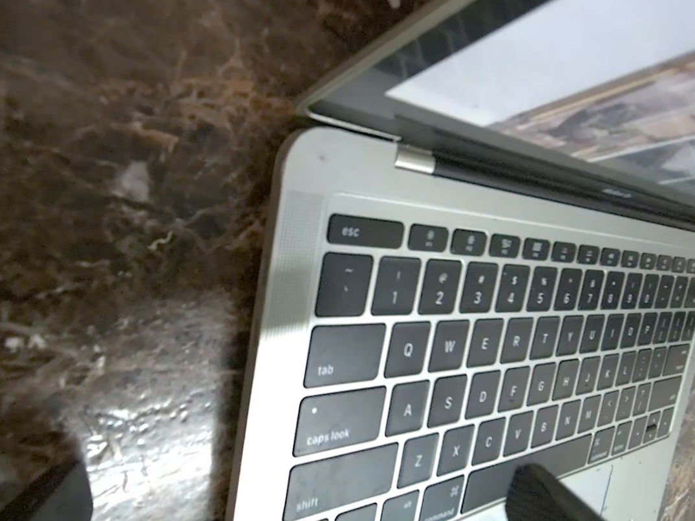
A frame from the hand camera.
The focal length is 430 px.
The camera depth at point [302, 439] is 12.1 cm.
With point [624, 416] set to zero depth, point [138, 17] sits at -16.9 cm.
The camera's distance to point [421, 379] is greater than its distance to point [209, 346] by 4.0 cm.
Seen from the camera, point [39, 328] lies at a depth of 8.1 cm.
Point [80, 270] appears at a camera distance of 8.4 cm.
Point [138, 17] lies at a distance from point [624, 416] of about 27.8 cm.
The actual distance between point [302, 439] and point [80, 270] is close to 7.2 cm.
